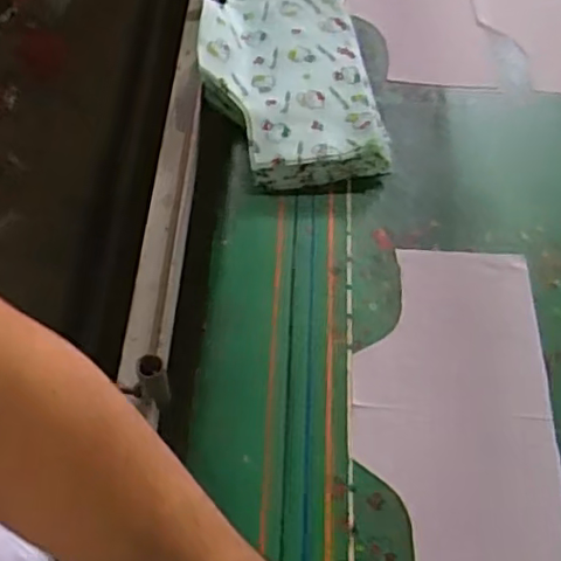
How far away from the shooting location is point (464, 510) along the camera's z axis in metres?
0.52

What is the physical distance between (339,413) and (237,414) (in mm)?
79

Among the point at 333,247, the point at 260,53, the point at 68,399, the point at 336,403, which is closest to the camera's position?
the point at 68,399

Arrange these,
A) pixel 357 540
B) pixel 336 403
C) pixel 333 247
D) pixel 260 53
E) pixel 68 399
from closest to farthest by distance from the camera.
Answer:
pixel 68 399 < pixel 357 540 < pixel 336 403 < pixel 333 247 < pixel 260 53

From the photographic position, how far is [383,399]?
1.853ft

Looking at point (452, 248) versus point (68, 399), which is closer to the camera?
point (68, 399)

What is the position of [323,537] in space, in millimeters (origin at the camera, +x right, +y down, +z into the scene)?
(30, 181, 507)

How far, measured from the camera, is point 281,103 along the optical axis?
0.70m

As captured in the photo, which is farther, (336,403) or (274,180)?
(274,180)

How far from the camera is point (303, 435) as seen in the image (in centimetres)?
54.4

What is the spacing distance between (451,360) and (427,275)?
0.272 ft

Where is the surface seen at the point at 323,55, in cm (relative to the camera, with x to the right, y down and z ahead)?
(4.4, -23.4, 74.6)

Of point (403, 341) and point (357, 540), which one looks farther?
point (403, 341)

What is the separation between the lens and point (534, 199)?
2.169 ft

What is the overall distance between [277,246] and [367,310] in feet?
0.33

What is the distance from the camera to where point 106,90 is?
2110 millimetres

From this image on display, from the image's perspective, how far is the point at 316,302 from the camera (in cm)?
61.2

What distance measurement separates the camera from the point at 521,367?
1.898 ft

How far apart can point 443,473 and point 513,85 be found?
425 mm

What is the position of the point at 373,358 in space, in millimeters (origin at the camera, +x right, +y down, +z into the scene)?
(75, 63, 585)

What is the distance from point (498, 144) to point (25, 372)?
20.92 inches

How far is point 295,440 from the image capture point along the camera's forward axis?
54.0cm

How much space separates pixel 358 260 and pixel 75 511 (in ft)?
1.16
